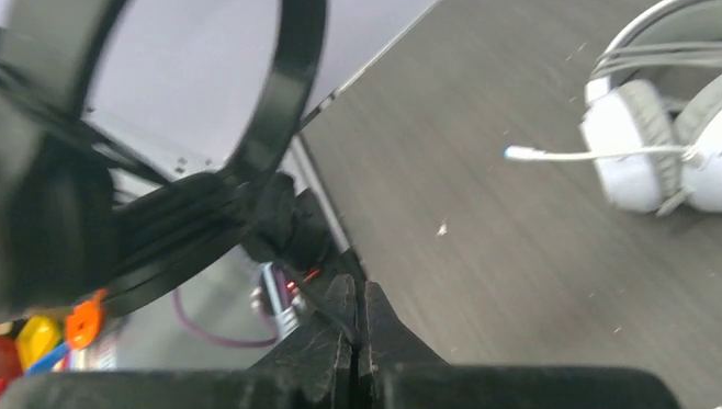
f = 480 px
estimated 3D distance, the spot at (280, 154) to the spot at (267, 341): 40.0 centimeters
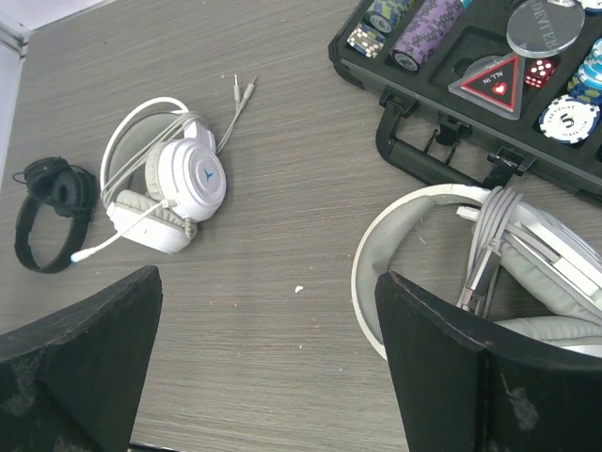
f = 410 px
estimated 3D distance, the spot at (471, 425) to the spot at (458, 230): 35.8 centimeters
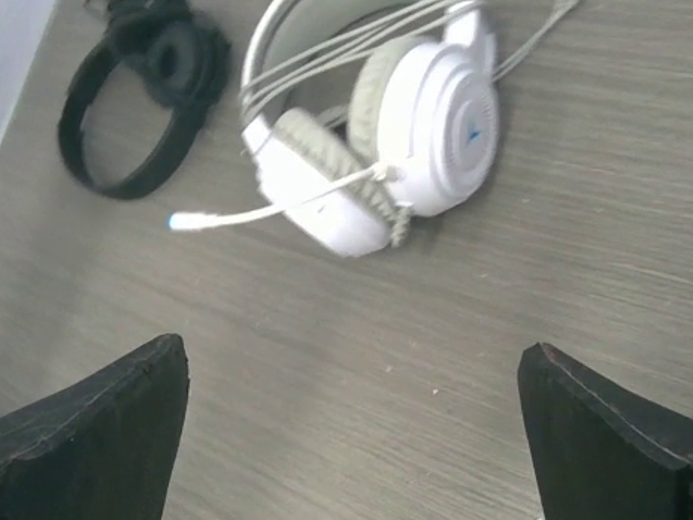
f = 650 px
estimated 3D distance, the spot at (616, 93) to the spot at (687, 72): 4.0 centimeters
